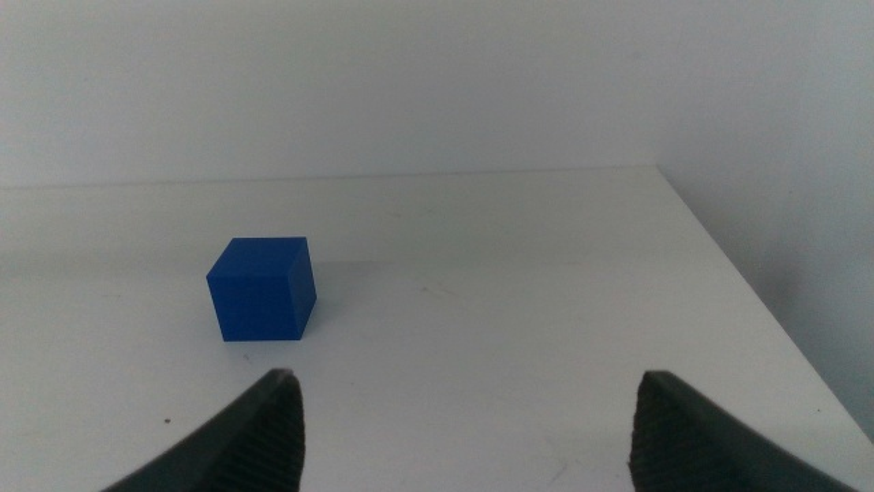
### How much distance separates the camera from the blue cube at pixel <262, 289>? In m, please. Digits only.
0.390

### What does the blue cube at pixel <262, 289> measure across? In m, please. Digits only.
0.071

